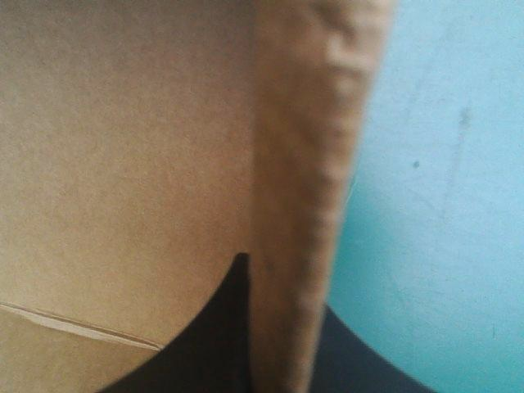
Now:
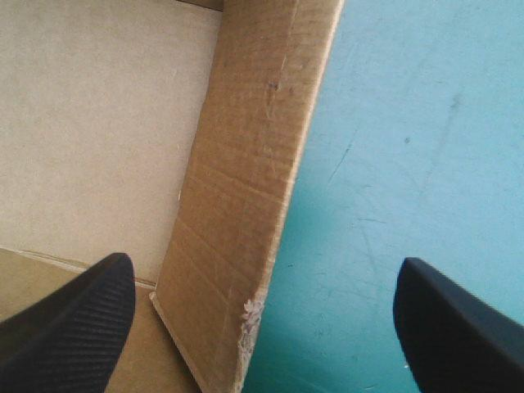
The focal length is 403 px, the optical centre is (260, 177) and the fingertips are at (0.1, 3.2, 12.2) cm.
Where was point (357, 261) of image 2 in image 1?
[383, 298]
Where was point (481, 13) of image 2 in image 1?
[476, 22]
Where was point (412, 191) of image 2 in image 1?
[430, 216]
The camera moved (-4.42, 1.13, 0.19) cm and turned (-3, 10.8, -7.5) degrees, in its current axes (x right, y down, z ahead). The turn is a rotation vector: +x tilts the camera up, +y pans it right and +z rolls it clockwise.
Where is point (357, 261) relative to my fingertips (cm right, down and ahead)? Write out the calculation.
Same point in image 1: (383, 298)
Lens distortion: small
With the camera's turn undone = (383, 298) rotated by (3, -10.8, 7.5) degrees = (288, 281)
Shift in x = 288 - 357 = -69 px
Pixels from centre = 288 - 260 = 28 px
Depth = (focal length * move right - pixels from centre * move ahead) / shift = (403 * (-4.42) - 28 * 0.19) / (-69) = (-1781.26 - 5.32) / (-69) = -1786.58 / (-69) = 25.9 cm
Right of the camera = (x - centre x) * depth / focal length = (357 - 260) * 25.9 / 403 = 6.2 cm
Down from the camera = (y - centre y) * depth / focal length = (261 - 177) * 25.9 / 403 = 5.4 cm
From the fingertips = (right, down, depth) - fingertips = (6.2, 5.4, 25.9) - (0.1, 3.2, 12.2) = (6.1, 2.2, 13.7) cm
Would the fingertips close on that exact spot? no
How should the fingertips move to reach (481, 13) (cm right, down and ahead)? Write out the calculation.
Same point in image 1: (476, 22)
Lens distortion: small
With the camera's turn undone = (476, 22) rotated by (3, -10.8, 7.5) degrees = (407, 34)
Shift in x = 407 - 481 = -74 px
Pixels from centre = 407 - 260 = 147 px
Depth = (focal length * move right - pixels from centre * move ahead) / shift = (403 * (-4.42) - 147 * 0.19) / (-74) = (-1781.26 - 27.93) / (-74) = -1809.19 / (-74) = 24.4 cm
Right of the camera ~ 13.1 cm
Down from the camera ~ -9.8 cm
From the fingertips = (right, down, depth) - fingertips = (13.1, -9.8, 24.4) - (0.1, 3.2, 12.2) = (13.0, -13.0, 12.2) cm
Would the fingertips close on that exact spot? no
